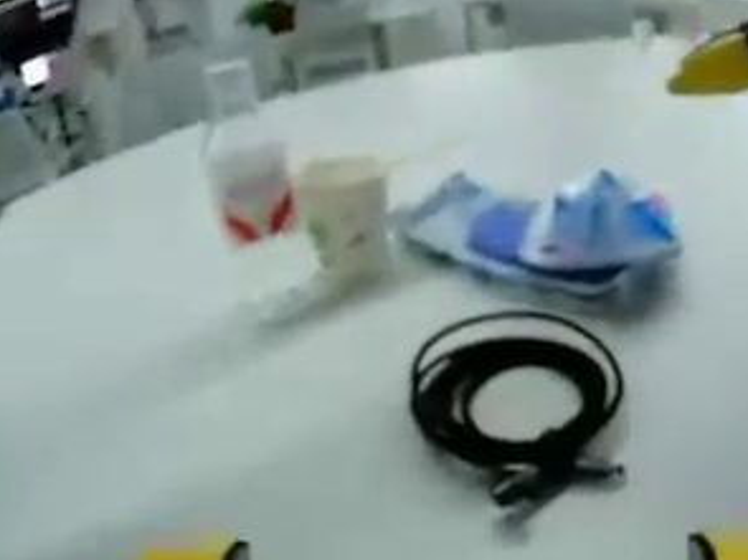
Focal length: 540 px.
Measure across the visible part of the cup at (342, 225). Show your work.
Actual size ≈ 9.5 cm
Edge pixels: (340, 157), (344, 281)
Apparent size = √((344 − 340)² + (281 − 157)²) = 124 px
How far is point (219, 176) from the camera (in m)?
0.304
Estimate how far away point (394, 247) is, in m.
0.442
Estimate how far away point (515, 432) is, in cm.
26.8
